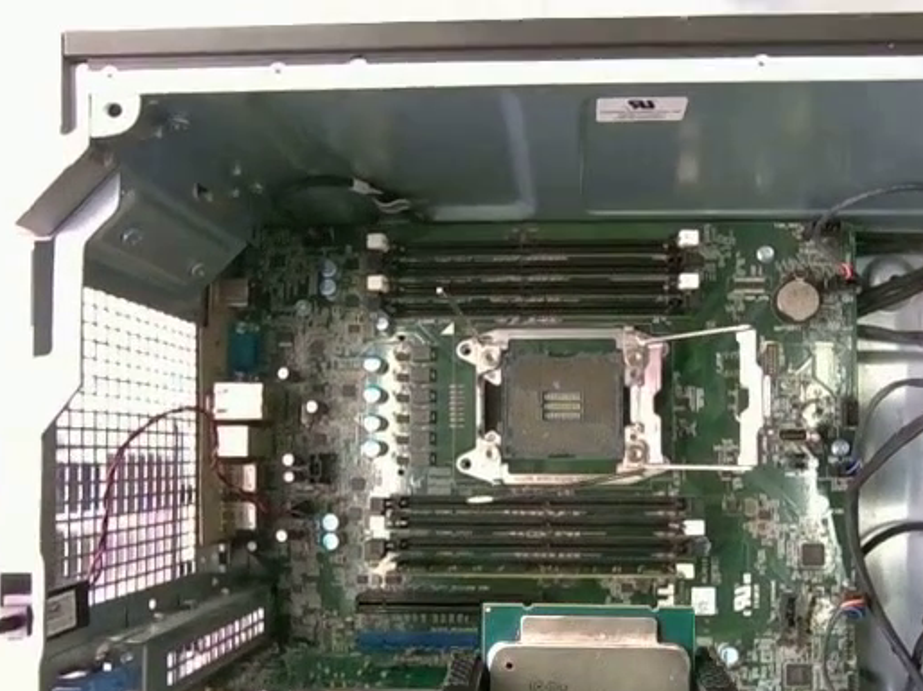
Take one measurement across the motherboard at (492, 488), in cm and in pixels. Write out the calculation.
Physical size ≈ 28.5 cm
Edges: (258, 491), (842, 484)
Size in the image = √((842 − 258)² + (491 − 484)²) = 584 px
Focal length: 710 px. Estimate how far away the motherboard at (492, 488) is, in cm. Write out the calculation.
Distance = focal length × physical size / size in the image = 710 × 28.5 / 584 = 34.6 cm
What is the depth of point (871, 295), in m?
0.354
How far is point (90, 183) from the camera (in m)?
0.217
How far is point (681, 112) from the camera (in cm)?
24.0
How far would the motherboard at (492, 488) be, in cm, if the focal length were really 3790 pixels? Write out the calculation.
Distance = focal length × physical size / size in the image = 3790 × 28.5 / 584 = 185.0 cm
